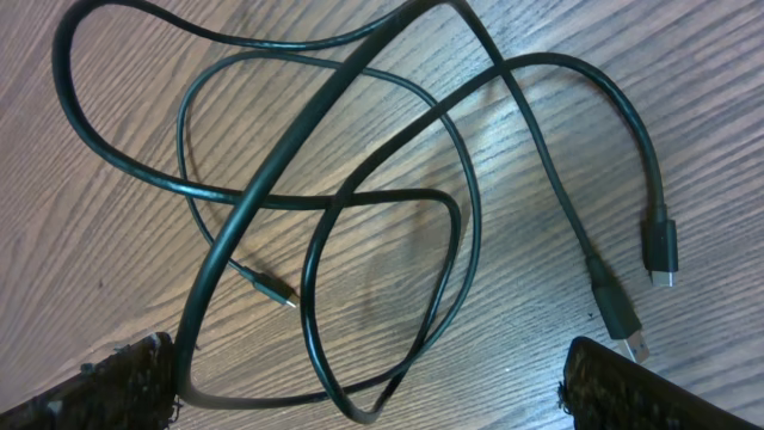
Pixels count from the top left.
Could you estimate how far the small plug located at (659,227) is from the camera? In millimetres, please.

About 167 millimetres.

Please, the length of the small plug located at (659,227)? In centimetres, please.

It's 4 centimetres long.

